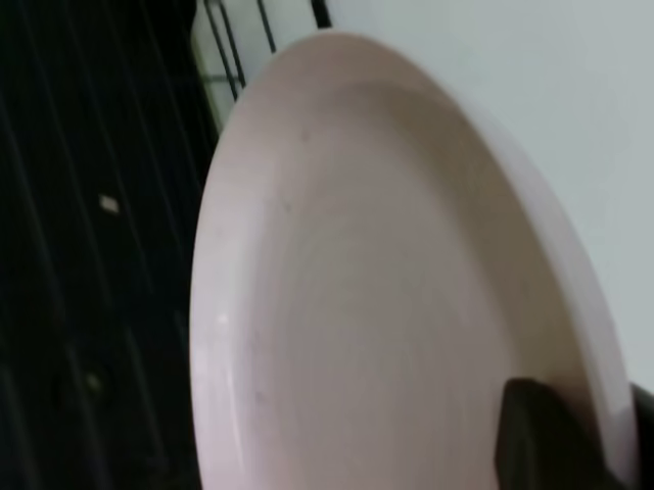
Query: Hey, which is nearer the camera, point column 581, row 179 or point column 156, row 120? Reply in plain English.
Result: In the depth comparison of point column 581, row 179 and point column 156, row 120, the closer one is point column 581, row 179.
Query: Depth check: is point column 600, row 137 in front of point column 37, row 331 from the camera's point of view? Yes or no?
Result: yes
Query: In this picture, how far from the camera is point column 641, row 340? (in cm) Reply in plain English.
Result: Along the camera's viewing axis, point column 641, row 340 is 31.4 cm out.
Query: Say how far point column 156, row 120 is from point column 603, row 82. (in cm) Reply in plain English.
Result: Point column 156, row 120 and point column 603, row 82 are 31.6 cm apart.
